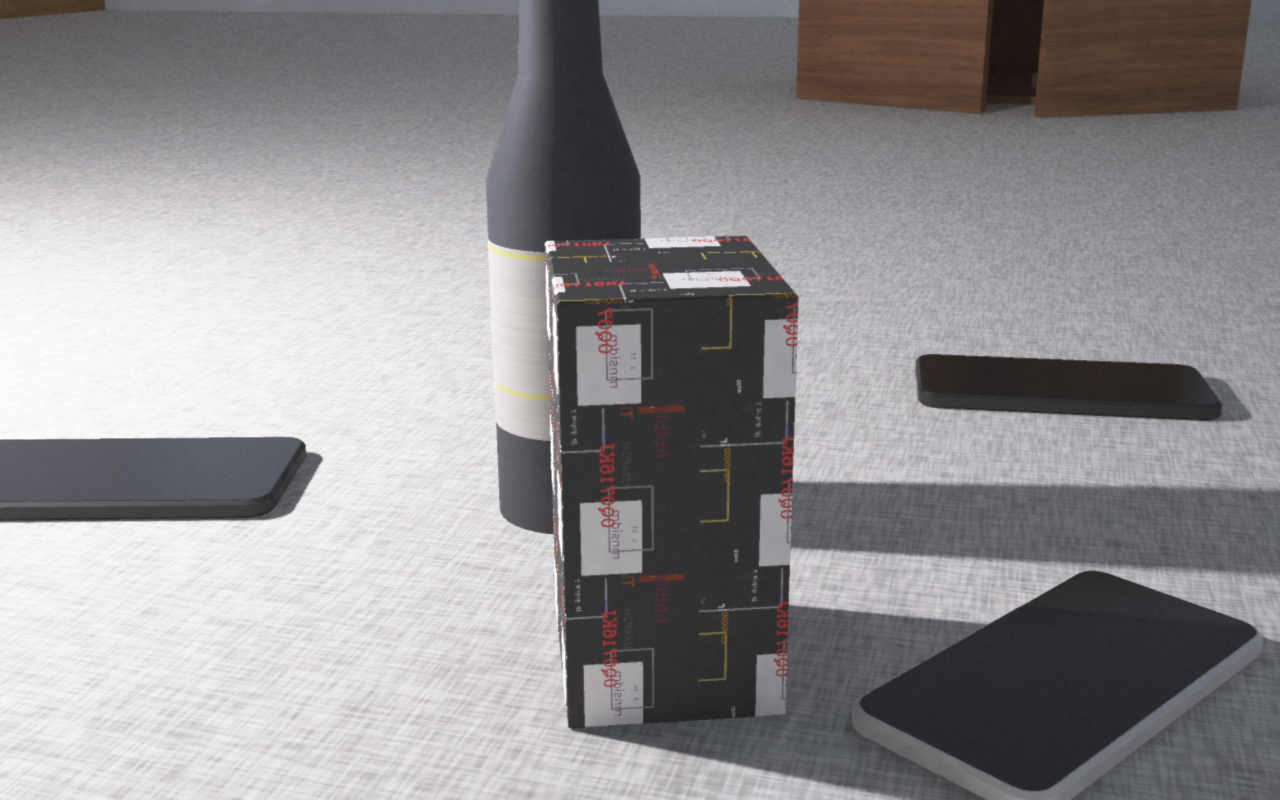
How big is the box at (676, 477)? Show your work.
Real span ≈ 15.0 cm
Opposite edges: (670, 238), (684, 720)
Apparent span = √((684 - 670)² + (720 - 238)²) = 482 px
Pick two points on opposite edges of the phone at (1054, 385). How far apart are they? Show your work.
Real span ≈ 14.6 cm
Opposite edges: (916, 379), (1214, 393)
Apparent span = √((1214 - 916)² + (393 - 379)²) = 298 px
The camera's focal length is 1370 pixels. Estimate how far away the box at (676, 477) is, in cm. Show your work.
Distance from the camera = focal length · real span / apparent span = 1370 · 15.0 / 482 = 42.6 cm
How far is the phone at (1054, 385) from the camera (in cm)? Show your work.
Distance from the camera = focal length · real span / apparent span = 1370 · 14.6 / 298 = 67.1 cm
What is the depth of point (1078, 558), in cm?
52.5
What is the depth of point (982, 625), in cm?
47.5
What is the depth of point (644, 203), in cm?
121.1
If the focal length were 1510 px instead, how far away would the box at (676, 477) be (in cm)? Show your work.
Distance from the camera = focal length · real span / apparent span = 1510 · 15.0 / 482 = 47.0 cm
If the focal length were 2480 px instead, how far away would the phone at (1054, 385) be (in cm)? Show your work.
Distance from the camera = focal length · real span / apparent span = 2480 · 14.6 / 298 = 121.5 cm
